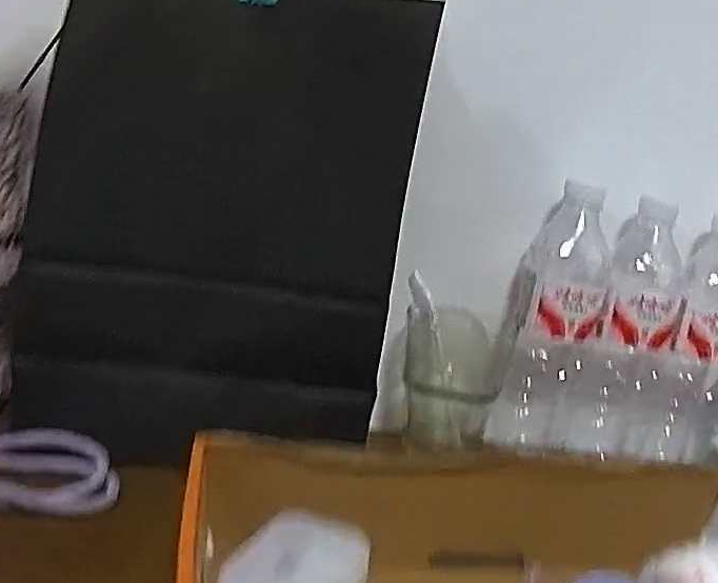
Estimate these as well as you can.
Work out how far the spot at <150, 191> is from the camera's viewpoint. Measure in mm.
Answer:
Roughly 499 millimetres from the viewpoint.
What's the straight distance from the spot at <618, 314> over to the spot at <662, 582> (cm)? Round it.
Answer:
I'd say 32 centimetres.
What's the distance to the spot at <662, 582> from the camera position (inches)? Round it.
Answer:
About 11 inches from the camera.
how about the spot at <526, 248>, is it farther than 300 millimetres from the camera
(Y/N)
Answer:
Y
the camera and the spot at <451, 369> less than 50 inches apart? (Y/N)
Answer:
Y
